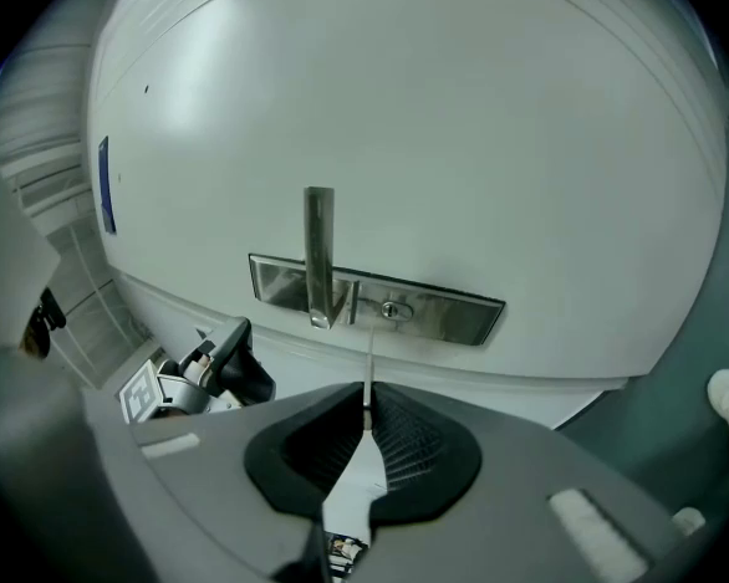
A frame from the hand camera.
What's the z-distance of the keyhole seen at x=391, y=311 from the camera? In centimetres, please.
Its depth is about 22.0 centimetres.
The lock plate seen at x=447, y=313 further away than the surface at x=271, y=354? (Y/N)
N
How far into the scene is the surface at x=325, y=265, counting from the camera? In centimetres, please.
Estimated at 15.6 centimetres.
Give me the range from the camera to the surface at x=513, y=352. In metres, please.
I'd say 0.218 metres.
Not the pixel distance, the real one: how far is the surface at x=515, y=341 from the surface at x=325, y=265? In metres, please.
That's roughly 0.260 metres.
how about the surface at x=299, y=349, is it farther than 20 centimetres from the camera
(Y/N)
Y
